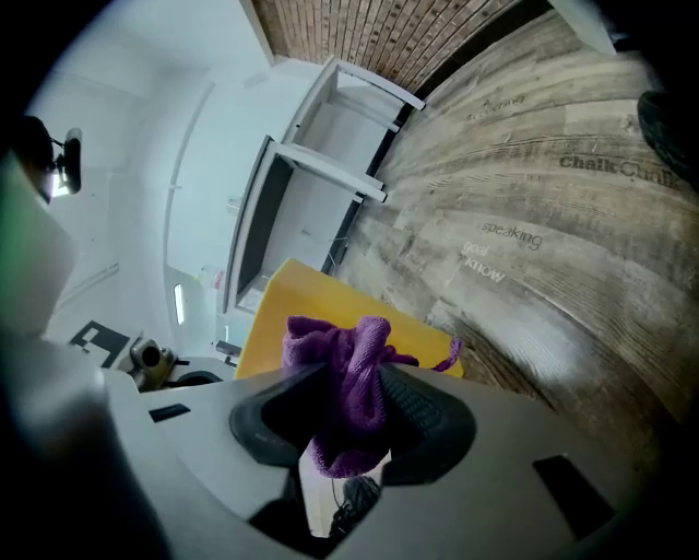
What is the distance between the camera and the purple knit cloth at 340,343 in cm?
From where the picture was taken, the purple knit cloth at 340,343 is about 10.6cm away.

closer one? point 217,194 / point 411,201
Of point 217,194 and point 411,201, the camera is closer to point 411,201.

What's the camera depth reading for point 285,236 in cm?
Relative to the camera, point 285,236 sits at a depth of 159.2cm.

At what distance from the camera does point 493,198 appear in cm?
The depth of point 493,198 is 24.9cm.

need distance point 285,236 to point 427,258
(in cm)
As the crow flies, point 285,236 to point 427,258 is 154.5cm.

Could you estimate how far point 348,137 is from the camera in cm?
Along the camera's viewing axis, point 348,137 is 126.0cm out.

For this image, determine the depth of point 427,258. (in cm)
Point 427,258 sits 39.5cm from the camera.

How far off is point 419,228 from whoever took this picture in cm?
The depth of point 419,228 is 47.2cm.

